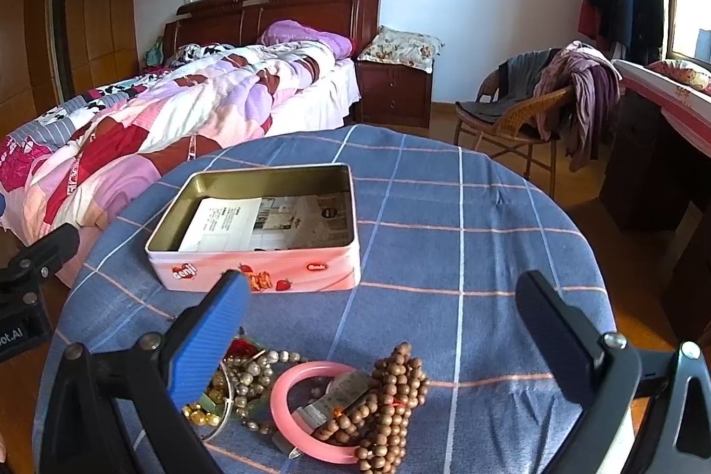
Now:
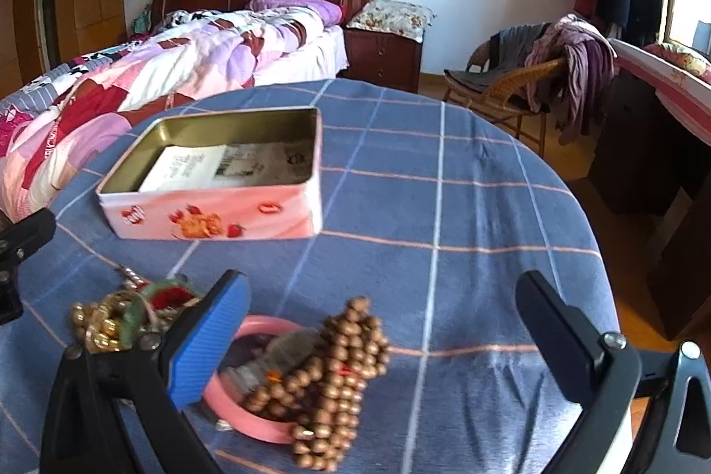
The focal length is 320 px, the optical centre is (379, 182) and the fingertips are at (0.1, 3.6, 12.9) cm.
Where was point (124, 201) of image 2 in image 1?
[174, 259]
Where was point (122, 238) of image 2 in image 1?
[171, 290]
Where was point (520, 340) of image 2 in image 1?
[535, 370]
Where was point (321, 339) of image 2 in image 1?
[373, 379]
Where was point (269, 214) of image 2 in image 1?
[315, 271]
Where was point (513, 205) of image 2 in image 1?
[527, 249]
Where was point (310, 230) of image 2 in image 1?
[351, 283]
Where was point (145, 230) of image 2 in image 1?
[196, 284]
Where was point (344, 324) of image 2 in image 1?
[394, 366]
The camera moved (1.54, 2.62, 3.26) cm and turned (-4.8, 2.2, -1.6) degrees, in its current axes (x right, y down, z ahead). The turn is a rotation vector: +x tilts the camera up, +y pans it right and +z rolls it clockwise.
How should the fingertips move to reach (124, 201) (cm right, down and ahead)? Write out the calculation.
In image 1: (174, 259)
Lens distortion: too large to triangulate
Estimated depth ≈ 18.8 cm
Right of the camera ≈ -19.8 cm
Down from the camera ≈ 1.5 cm
From the fingertips = (right, down, depth) - fingertips = (-19.8, 1.5, 18.8) - (0.1, 3.6, 12.9) = (-19.9, -2.1, 5.9) cm
Between the fingers? no
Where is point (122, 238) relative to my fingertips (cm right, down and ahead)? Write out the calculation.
In image 1: (171, 290)
Lens distortion: too large to triangulate
Estimated depth ≈ 20.6 cm
Right of the camera ≈ -22.2 cm
Down from the camera ≈ 4.9 cm
From the fingertips = (right, down, depth) - fingertips = (-22.2, 4.9, 20.6) - (0.1, 3.6, 12.9) = (-22.3, 1.3, 7.7) cm
Between the fingers? no
